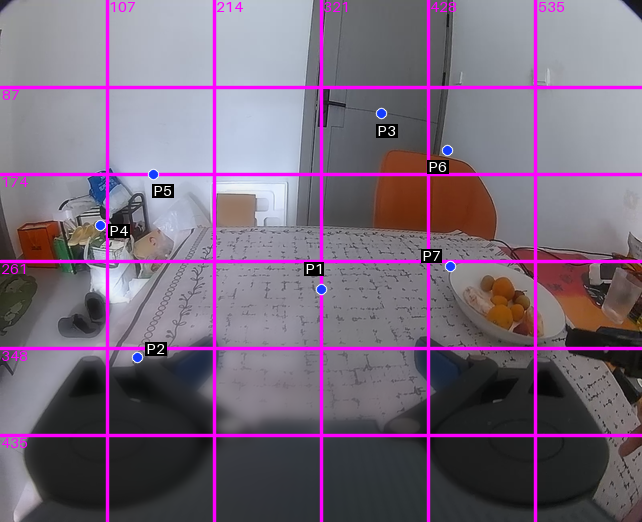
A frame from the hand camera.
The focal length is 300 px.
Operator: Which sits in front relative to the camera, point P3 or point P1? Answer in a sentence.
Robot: Checking point P3 against point P1, the one with less depth is point P1.
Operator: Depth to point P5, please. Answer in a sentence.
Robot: The distance from the camera to point P5 is 63.3 inches.
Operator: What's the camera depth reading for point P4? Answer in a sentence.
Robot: From the lens, point P4 is about 60.8 inches away.
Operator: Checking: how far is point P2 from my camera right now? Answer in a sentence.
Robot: The camera is separated from point P2 by 10.7 inches.
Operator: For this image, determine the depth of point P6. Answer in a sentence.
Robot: From the lens, point P6 is about 64.3 inches away.
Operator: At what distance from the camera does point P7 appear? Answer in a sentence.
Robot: The camera sees point P7 at a depth of 20.3 inches.
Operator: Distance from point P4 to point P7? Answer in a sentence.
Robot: The distance from point P7 to point P4 is 77.5 inches.
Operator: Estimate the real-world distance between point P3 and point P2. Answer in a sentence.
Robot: The vector from point P3 to point P2 has a length of 69.6 inches.
